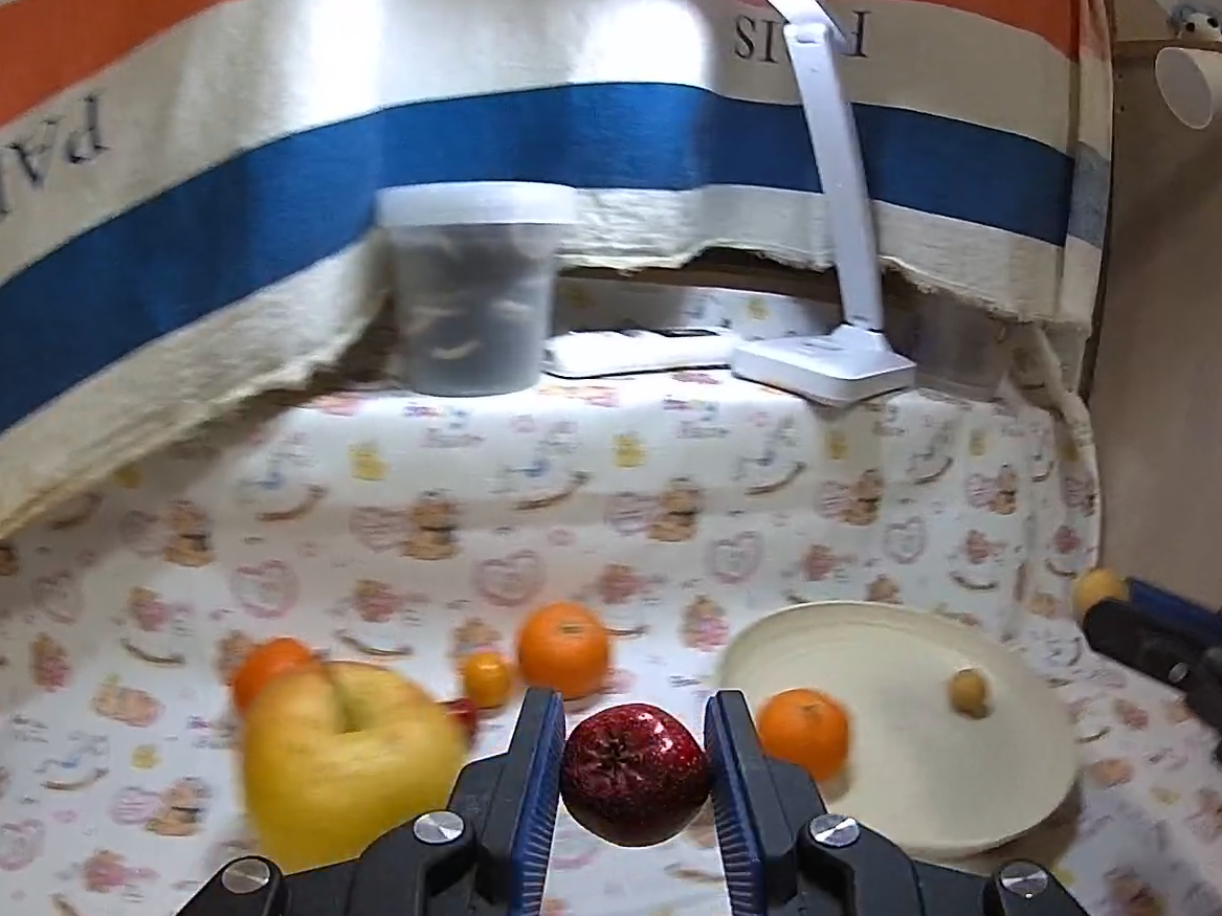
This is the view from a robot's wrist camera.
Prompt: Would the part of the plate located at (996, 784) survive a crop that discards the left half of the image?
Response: Yes

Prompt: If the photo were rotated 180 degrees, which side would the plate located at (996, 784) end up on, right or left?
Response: Left

